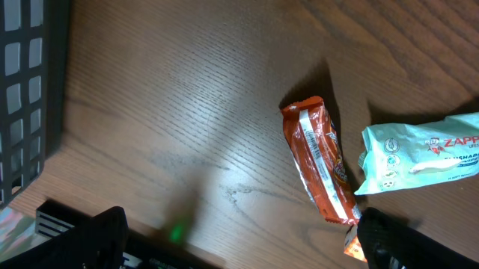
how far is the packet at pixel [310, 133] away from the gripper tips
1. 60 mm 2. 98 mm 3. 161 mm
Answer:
3
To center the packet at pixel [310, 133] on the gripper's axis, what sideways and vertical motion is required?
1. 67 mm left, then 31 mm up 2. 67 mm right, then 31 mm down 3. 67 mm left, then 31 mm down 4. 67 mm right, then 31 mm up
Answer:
2
